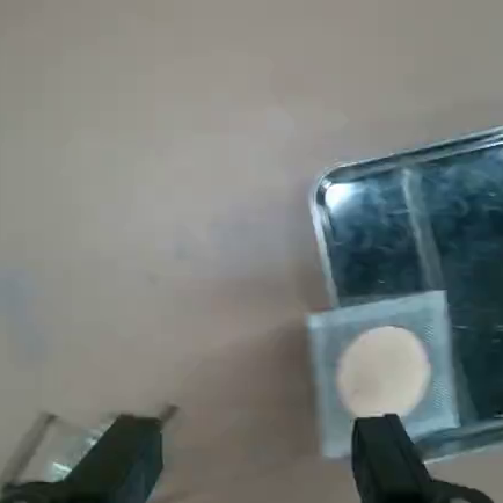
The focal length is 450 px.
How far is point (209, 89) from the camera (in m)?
0.365
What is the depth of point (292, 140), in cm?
37.0
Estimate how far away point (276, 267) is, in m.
0.384
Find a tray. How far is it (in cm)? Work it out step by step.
Pixel: (438, 150)
Endpoints: (430, 144), (494, 442)
Size in pixels = √((494 - 430)² + (442 - 144)²) = 305 px
Actual size ≈ 26.1 cm
Distance = focal length · actual size / size in pixels = 450 · 26.1 / 305 = 38.5 cm
